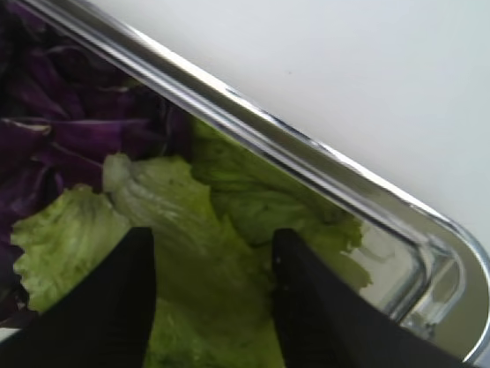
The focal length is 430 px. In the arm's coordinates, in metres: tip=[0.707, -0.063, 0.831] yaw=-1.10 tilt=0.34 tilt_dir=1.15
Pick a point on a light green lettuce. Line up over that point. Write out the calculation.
Light green lettuce: pixel (195, 208)
Spot straight below the gripper: (214, 259)
Error right in the picture ≈ -0.006 m
Error up in the picture ≈ 0.013 m
Picture right, in the arm's axes = (cos(yaw), sin(yaw)) = (cos(-1.10), sin(-1.10)) = (0.454, -0.891)
Picture up, in the arm's axes = (-sin(yaw), cos(yaw)) = (0.891, 0.454)
Move = error right × picture right + error up × picture up = -0.006 × (0.454, -0.891) + 0.013 × (0.891, 0.454) = (0.009, 0.011) m
New position = tip + move = (0.707, -0.063) + (0.009, 0.011) = (0.716, -0.052) m
Distance to move = √(0.009² + 0.011²) = 0.014 m
Lined up to begin with (within 0.02 m)? 0.014 < 0.02, so yes
